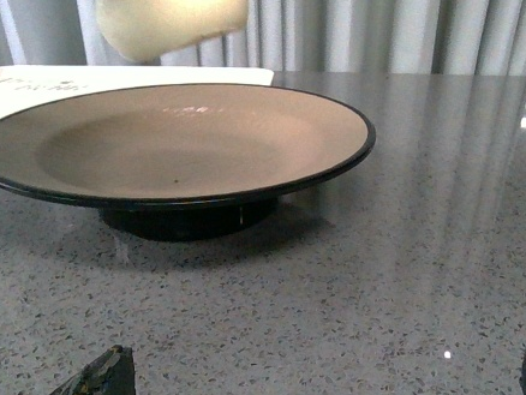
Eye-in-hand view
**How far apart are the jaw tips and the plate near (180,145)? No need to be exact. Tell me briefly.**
About 269mm from the plate near (180,145).

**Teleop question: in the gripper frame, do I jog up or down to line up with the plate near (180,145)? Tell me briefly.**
Move the gripper down.

